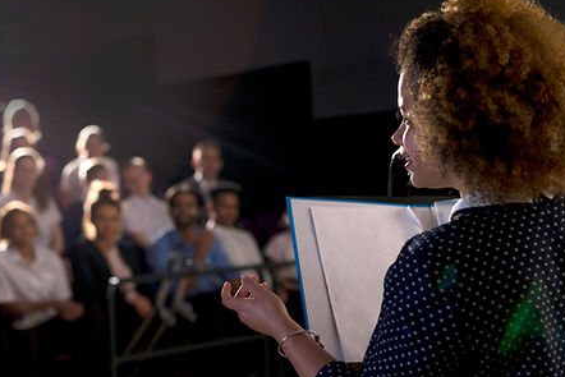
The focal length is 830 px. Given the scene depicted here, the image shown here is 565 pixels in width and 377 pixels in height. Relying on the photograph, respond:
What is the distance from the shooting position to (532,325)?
100 cm

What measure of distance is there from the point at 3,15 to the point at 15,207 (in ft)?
15.0

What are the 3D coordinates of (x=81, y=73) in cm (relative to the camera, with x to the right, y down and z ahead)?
(-197, -113, 801)

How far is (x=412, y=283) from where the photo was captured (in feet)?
3.31

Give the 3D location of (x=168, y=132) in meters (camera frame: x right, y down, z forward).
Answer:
(-1.05, -0.52, 7.54)

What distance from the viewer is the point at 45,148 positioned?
7156 millimetres

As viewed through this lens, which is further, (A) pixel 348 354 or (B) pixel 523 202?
(A) pixel 348 354

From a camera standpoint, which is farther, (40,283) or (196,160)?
(196,160)

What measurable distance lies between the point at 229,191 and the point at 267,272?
675 mm

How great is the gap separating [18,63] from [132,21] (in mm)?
1228

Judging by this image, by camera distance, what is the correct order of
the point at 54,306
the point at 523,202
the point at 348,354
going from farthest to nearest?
the point at 54,306 → the point at 348,354 → the point at 523,202

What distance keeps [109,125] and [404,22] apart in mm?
3914

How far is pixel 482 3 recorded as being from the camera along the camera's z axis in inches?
42.7

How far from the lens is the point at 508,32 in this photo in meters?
1.05

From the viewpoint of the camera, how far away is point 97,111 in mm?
7932

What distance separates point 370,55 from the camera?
5.43 metres

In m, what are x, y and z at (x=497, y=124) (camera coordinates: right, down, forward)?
(0.26, -0.08, 1.02)

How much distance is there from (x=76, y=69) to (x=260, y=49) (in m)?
2.27

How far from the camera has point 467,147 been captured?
104cm

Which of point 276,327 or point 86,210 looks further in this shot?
point 86,210

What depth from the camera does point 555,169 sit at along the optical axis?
3.41ft

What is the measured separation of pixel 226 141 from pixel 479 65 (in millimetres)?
6165

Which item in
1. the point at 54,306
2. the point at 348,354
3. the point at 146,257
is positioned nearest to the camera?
the point at 348,354
